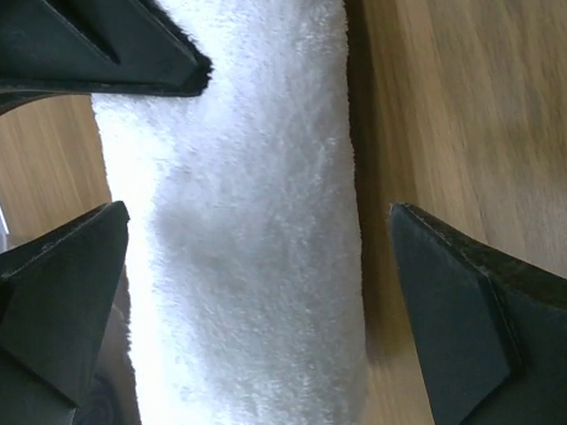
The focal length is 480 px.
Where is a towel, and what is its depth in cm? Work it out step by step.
Pixel: (231, 176)
Edges: (109, 184), (352, 167)
Apparent size = sqrt((352 - 109)^2 + (184 - 167)^2) = 244 px
Real size: about 9.2 cm
Distance from the camera = focal length * real size / apparent size = 480 * 9.2 / 244 = 18.1 cm
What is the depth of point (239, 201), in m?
0.168
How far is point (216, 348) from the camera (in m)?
0.169
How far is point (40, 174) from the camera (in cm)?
46.3
